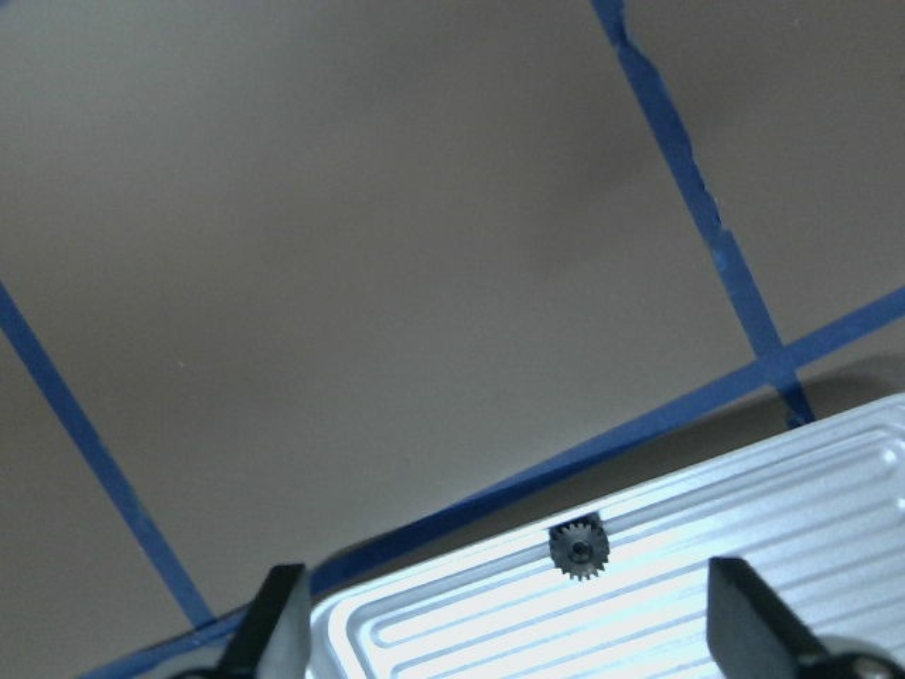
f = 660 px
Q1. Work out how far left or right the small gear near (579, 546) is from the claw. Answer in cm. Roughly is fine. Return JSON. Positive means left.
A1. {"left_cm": -3}

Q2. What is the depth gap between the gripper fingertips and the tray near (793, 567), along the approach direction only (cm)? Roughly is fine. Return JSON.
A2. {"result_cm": 8}

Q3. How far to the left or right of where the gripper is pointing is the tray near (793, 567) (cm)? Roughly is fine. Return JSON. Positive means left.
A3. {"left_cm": -11}

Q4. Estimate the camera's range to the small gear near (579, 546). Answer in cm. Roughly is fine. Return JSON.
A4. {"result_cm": 24}

